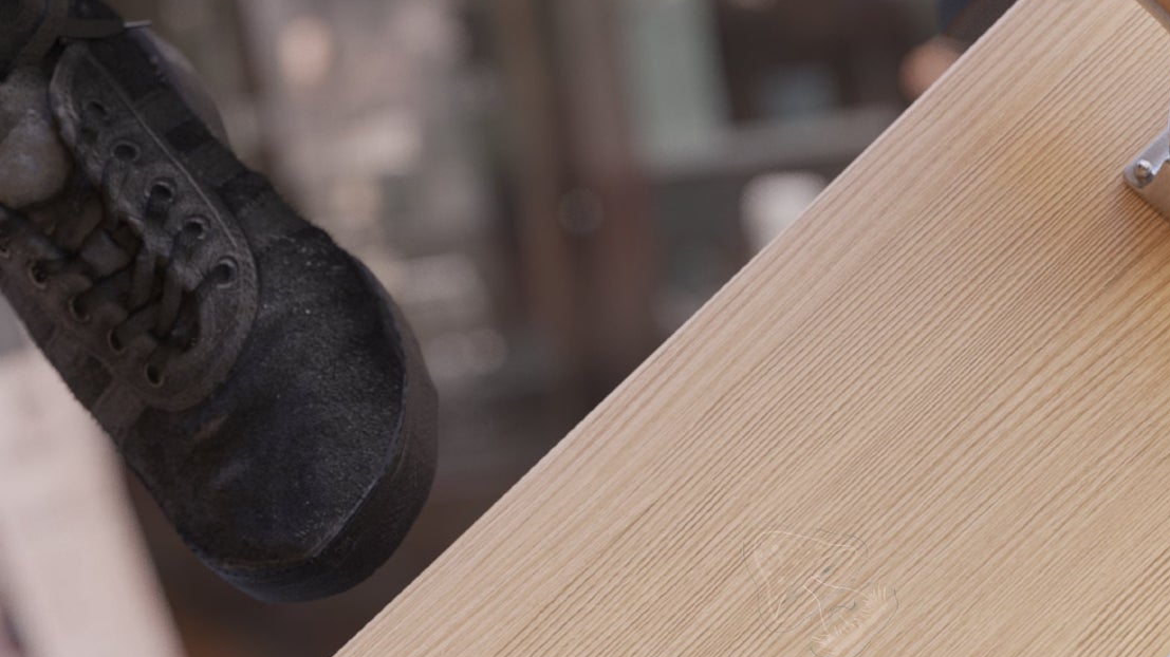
What is the depth value of the shoe sole located at (374, 509)? [cm] Looking through the camera, the shoe sole located at (374, 509) is about 104.3 cm away.
